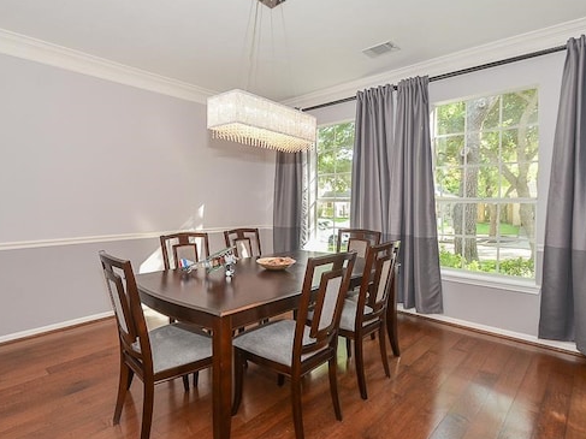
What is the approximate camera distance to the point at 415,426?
2.12 metres

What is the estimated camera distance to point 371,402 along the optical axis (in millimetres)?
2341

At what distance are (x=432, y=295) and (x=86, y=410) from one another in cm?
320

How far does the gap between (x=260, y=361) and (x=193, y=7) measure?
2534 millimetres

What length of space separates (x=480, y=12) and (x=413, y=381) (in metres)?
2.83

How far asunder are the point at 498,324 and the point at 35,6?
477cm

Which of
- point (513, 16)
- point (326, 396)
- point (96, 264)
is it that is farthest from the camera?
point (96, 264)

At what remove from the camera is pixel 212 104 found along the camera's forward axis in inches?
96.2

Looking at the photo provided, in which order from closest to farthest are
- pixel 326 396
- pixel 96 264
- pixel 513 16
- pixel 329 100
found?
pixel 326 396
pixel 513 16
pixel 96 264
pixel 329 100

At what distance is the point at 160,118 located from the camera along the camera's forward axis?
3.93 m

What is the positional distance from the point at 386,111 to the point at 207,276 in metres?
2.78

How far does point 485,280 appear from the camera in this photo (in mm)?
3537

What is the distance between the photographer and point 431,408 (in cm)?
231

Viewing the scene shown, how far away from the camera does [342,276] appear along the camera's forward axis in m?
1.98

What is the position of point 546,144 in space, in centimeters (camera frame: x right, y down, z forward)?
(218, -66, 323)

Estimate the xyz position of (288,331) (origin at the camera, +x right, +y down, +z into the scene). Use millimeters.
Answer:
(-41, 697, 2200)

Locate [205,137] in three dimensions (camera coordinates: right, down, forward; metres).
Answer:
(-1.18, -1.09, 4.43)

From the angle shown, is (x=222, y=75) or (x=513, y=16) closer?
(x=513, y=16)

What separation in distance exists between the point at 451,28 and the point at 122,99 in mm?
3258

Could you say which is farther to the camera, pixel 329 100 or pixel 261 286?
pixel 329 100

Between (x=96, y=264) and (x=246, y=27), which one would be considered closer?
(x=246, y=27)

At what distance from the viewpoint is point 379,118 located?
4.00m

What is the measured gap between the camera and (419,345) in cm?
323
